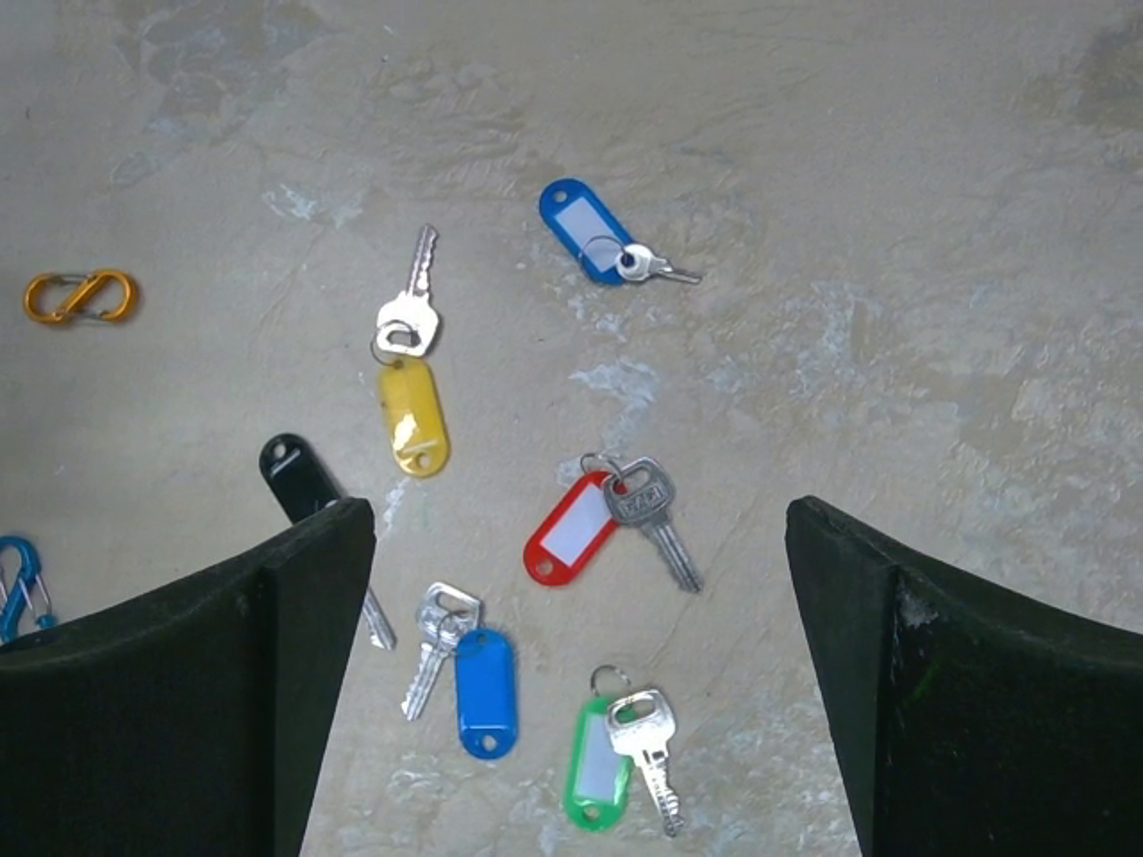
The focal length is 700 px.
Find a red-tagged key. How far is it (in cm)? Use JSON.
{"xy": [577, 527], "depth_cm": 26.2}
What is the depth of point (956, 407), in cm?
25.1
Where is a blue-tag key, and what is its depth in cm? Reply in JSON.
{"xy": [486, 665], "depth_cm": 26.1}
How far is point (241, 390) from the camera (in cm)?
28.8
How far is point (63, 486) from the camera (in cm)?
29.6
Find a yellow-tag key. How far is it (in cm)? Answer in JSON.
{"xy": [406, 391], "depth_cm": 27.6}
